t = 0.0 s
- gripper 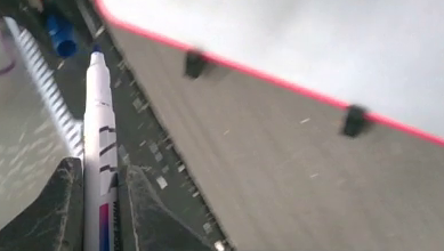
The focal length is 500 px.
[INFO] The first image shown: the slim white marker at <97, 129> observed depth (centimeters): 14.0
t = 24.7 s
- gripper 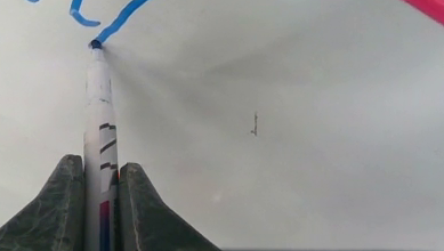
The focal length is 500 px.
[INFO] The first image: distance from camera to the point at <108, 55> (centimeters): 57.8
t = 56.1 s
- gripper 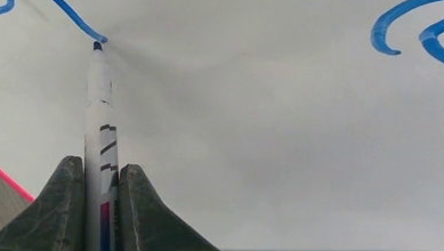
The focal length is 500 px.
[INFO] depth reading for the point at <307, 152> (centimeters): 18.8
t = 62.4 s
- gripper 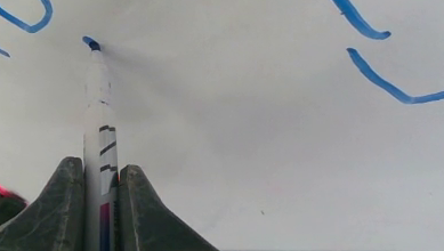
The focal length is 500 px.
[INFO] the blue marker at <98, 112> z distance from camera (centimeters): 15.1
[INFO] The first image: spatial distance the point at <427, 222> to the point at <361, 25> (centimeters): 17.5
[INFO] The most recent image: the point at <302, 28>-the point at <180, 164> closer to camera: point at <302, 28>
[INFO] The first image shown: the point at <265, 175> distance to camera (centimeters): 49.4
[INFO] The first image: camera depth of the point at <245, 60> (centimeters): 46.4
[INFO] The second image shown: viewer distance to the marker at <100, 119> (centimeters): 14.4
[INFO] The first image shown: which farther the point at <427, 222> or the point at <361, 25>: point at <427, 222>
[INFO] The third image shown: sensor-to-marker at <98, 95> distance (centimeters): 15.3
